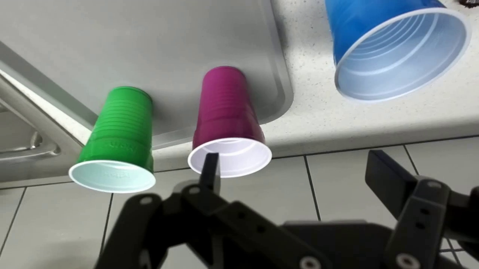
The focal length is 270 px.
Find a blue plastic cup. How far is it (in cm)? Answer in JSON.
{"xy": [401, 38], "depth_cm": 24.4}
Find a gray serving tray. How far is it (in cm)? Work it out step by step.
Pixel: (84, 47)
Edges: (9, 74), (287, 74)
Apparent size = 287 - 9 = 278 px
Actual size ~ 32.4 cm
Depth = focal length * actual size / apparent size = 270 * 32.4 / 278 = 31.5 cm
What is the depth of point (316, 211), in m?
0.506
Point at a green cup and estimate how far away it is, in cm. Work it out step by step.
Pixel: (112, 169)
Edges: (108, 94), (112, 192)
Apparent size = sqrt((112 - 108)**2 + (192 - 94)**2) = 98 px
Actual size ~ 12.8 cm
Depth = focal length * actual size / apparent size = 270 * 12.8 / 98 = 35.3 cm
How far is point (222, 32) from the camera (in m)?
0.304
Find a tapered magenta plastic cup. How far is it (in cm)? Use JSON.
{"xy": [228, 133], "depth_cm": 27.0}
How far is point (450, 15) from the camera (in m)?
0.173
